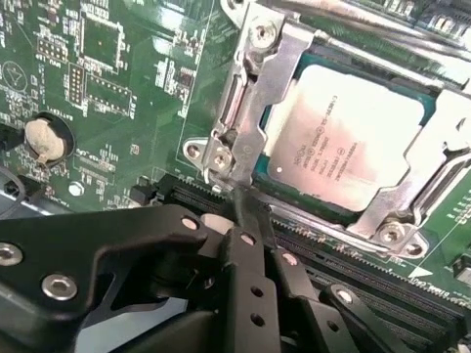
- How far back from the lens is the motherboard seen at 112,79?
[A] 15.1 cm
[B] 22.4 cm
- A
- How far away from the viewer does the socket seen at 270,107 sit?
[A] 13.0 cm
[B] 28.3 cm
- A
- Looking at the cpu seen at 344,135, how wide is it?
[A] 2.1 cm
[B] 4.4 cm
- B
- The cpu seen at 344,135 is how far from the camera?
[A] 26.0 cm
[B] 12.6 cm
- B
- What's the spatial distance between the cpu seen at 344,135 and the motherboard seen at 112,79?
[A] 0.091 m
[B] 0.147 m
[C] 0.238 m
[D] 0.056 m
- A
